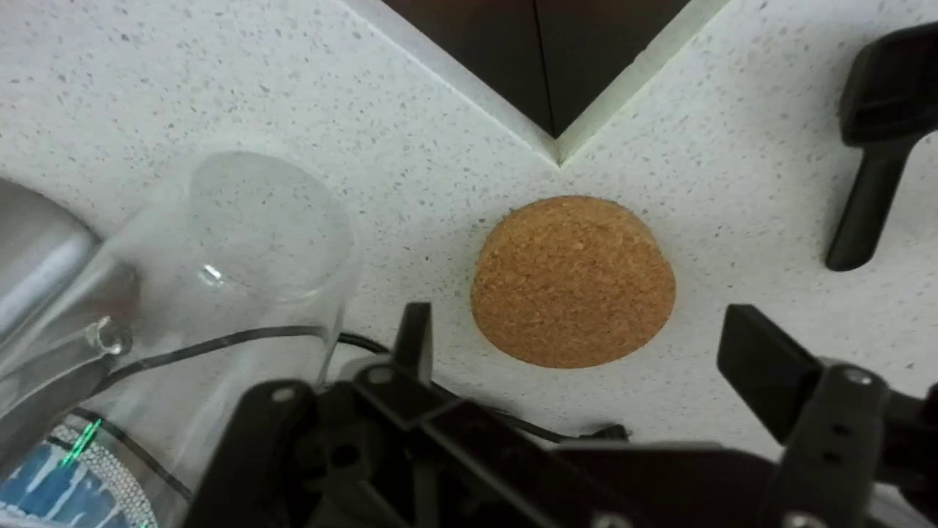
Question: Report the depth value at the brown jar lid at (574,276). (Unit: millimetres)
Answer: 285 millimetres

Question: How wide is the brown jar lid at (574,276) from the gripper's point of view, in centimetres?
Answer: 11 centimetres

